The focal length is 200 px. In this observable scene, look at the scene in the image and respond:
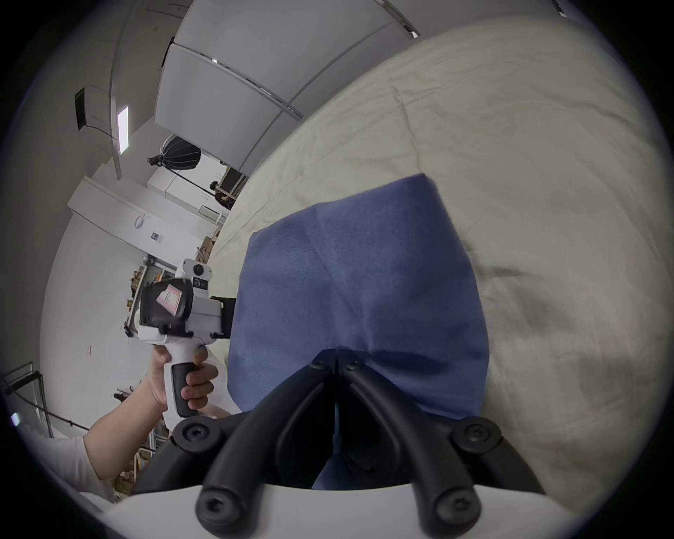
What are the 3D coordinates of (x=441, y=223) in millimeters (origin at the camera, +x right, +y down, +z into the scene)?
(60, -27, 103)

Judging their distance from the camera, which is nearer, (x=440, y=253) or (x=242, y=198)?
(x=440, y=253)

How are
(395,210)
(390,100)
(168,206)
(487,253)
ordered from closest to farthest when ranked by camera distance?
(487,253) < (395,210) < (390,100) < (168,206)

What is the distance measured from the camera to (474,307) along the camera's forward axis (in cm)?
7.9

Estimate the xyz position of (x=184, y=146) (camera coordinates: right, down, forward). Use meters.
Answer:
(-2.511, -2.037, 2.246)

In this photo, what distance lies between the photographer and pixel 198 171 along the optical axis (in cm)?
478.7

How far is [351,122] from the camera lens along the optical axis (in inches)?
10.99

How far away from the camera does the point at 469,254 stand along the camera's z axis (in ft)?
0.30

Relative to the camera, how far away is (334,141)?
0.957 ft

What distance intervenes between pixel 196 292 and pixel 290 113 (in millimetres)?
1567

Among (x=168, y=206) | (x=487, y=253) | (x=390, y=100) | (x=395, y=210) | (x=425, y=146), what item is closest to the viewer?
(x=487, y=253)

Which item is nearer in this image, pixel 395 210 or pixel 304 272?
pixel 395 210

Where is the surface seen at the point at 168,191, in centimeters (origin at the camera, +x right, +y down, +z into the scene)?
(-486.9, -228.5, 412.3)

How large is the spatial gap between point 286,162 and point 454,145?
46.9cm

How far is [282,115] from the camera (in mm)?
1208

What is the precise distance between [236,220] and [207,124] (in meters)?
1.49

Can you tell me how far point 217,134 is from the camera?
1.37 metres

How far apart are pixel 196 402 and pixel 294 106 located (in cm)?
167.7

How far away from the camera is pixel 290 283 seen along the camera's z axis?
0.16 meters

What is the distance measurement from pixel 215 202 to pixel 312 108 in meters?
5.33

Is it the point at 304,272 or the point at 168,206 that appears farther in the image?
the point at 168,206

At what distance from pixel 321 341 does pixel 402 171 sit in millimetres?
150

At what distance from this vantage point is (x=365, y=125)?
23.7 cm
